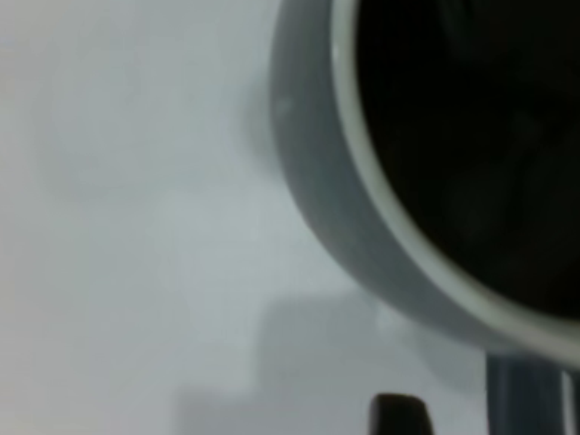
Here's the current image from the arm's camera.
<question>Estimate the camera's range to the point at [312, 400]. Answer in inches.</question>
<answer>9.0</answer>
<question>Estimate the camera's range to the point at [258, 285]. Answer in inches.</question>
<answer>8.8</answer>
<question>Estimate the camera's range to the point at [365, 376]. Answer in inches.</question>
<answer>9.0</answer>
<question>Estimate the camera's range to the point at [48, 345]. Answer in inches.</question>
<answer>8.8</answer>
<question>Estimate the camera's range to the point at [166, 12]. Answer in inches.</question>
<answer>8.5</answer>
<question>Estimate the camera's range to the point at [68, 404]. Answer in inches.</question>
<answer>8.8</answer>
